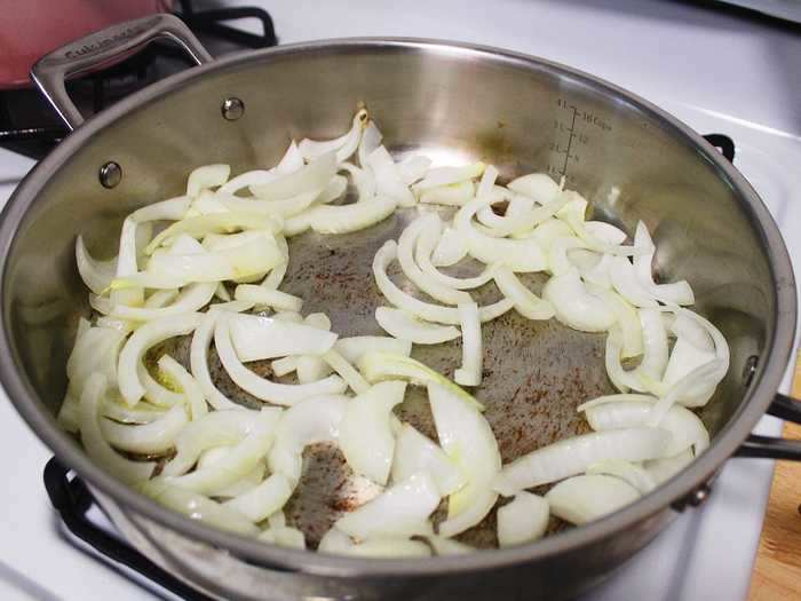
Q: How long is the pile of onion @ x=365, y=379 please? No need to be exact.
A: Around 279 millimetres.
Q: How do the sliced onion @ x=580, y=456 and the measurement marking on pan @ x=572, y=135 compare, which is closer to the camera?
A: The sliced onion.
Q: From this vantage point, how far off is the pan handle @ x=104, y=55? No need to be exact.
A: Around 528 millimetres.
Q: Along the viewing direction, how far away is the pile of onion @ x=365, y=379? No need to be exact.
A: Around 516 millimetres.
